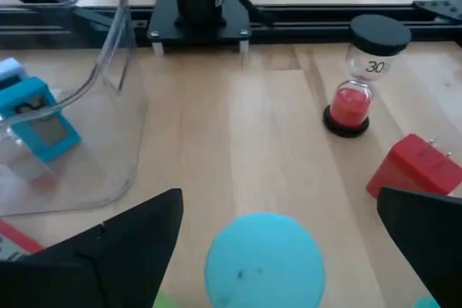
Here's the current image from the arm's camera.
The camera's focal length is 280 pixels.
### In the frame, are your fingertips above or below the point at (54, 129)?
below

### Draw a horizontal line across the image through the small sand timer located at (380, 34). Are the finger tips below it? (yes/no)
yes

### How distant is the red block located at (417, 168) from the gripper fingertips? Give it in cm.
13 centimeters

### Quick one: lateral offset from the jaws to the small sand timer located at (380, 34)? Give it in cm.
right by 8 centimeters

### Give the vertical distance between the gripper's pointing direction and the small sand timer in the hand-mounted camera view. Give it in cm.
up by 7 centimeters

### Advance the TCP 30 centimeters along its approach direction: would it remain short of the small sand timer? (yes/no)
no

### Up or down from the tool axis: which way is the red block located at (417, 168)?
down

